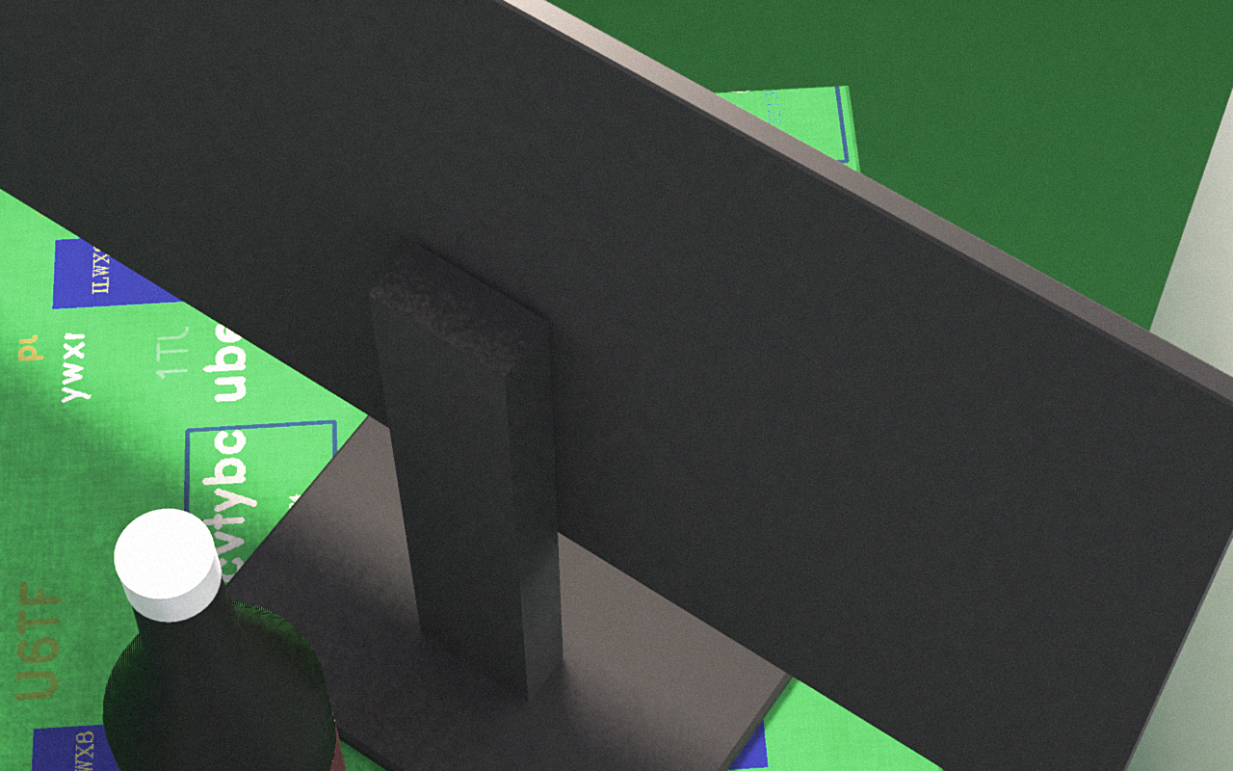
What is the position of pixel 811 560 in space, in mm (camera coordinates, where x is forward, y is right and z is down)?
(884, 66, 59)

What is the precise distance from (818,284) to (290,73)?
20.1 centimetres

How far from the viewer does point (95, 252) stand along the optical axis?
3.958 feet

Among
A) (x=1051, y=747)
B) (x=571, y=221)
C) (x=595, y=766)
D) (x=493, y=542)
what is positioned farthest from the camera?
(x=595, y=766)

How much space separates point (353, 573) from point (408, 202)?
0.294 meters

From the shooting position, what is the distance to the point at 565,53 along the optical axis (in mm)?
729

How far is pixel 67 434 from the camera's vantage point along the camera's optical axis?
115.9 cm

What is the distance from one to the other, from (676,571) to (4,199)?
0.431 meters

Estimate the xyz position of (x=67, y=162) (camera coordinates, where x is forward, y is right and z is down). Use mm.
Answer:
(1010, -211, -86)

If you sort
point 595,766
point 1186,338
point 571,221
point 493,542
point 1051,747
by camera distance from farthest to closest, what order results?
point 1186,338 → point 595,766 → point 493,542 → point 1051,747 → point 571,221

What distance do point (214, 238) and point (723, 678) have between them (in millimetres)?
285

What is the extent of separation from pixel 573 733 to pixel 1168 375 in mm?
460

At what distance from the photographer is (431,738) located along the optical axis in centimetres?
107.8

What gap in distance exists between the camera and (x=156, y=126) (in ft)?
3.066

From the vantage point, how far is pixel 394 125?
0.824 metres

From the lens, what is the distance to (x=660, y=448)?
0.888 m

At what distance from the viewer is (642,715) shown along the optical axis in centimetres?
108.3

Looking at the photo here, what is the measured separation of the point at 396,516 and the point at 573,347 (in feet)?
0.920

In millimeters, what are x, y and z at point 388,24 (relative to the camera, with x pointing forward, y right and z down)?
(777, -67, -107)

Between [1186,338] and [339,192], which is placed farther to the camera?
[1186,338]

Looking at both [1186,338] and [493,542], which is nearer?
[493,542]

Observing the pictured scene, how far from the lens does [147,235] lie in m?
1.019
